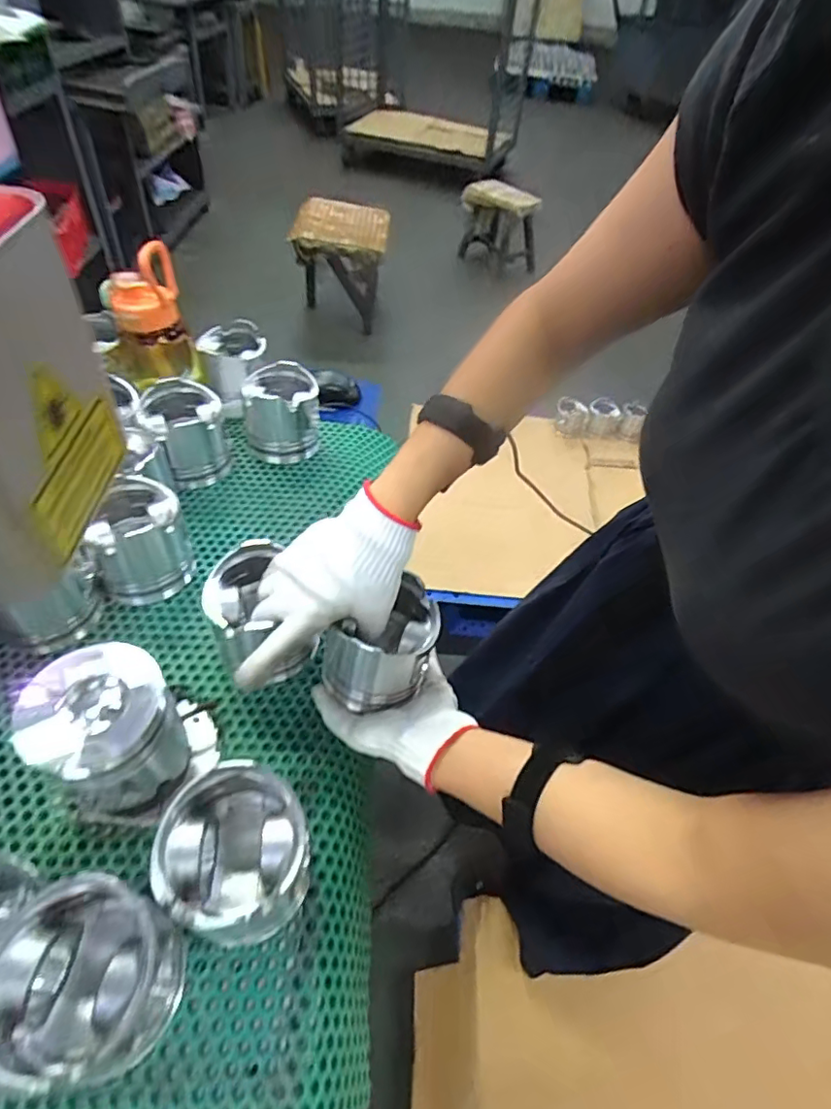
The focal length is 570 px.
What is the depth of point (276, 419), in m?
0.68
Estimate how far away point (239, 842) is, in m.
0.34
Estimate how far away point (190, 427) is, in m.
0.63
